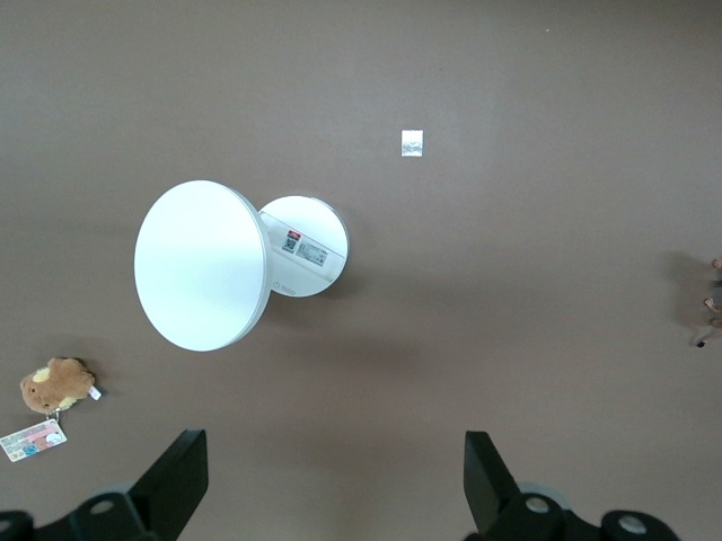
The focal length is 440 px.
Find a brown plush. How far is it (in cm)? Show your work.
Location: (53, 388)
Edge pixels: (45, 368), (70, 405)
Size in pixels = sqrt((70 - 45)^2 + (405 - 368)^2) = 45 px
Actual size ≈ 5.7 cm
Depth = focal length * actual size / size in pixels = 440 * 5.7 / 45 = 55.7 cm
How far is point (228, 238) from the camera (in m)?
0.285
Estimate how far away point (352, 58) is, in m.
0.495
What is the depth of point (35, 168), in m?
0.526
